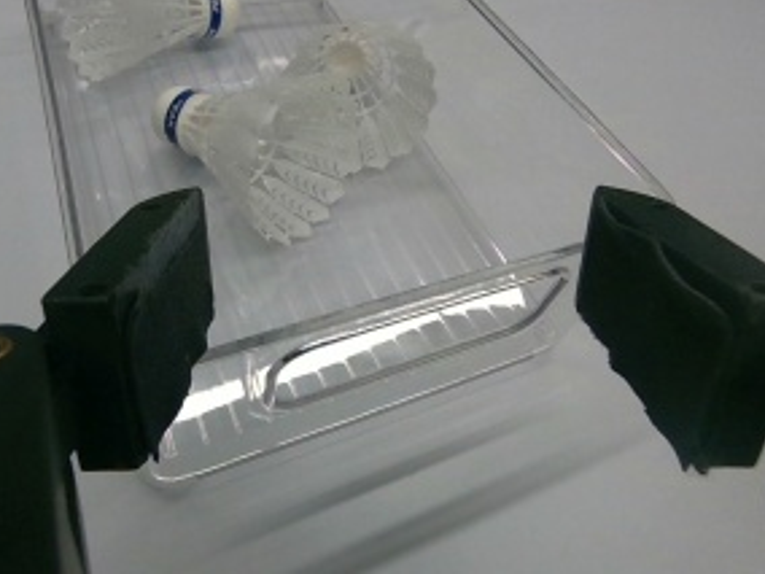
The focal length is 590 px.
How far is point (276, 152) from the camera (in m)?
0.246
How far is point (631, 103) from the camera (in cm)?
34.0
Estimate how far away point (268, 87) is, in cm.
20.1
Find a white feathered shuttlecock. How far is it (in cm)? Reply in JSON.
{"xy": [278, 181], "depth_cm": 24.4}
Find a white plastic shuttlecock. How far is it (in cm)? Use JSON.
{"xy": [136, 12], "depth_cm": 24.8}
